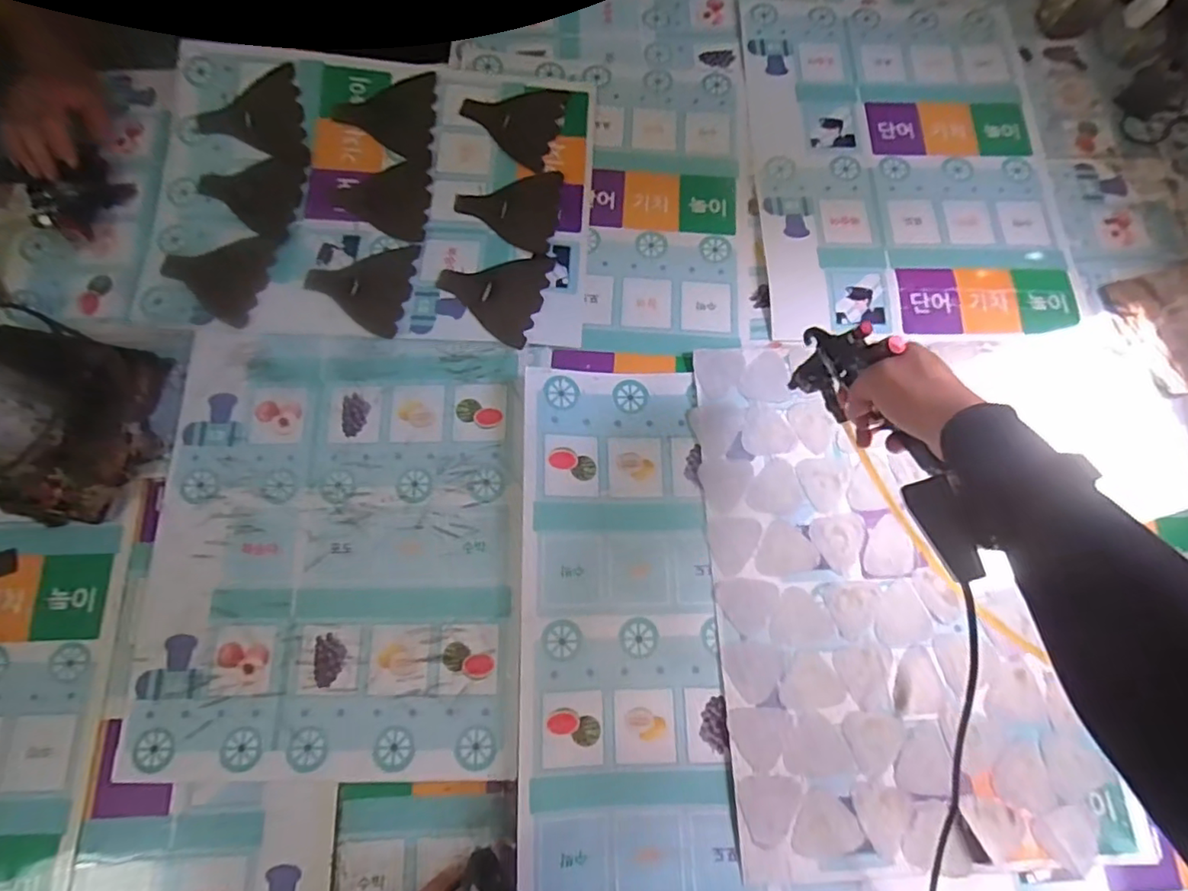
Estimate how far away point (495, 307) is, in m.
0.669
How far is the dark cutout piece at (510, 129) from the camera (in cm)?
72.9
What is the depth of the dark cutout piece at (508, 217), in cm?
70.2
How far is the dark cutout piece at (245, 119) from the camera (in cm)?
70.6
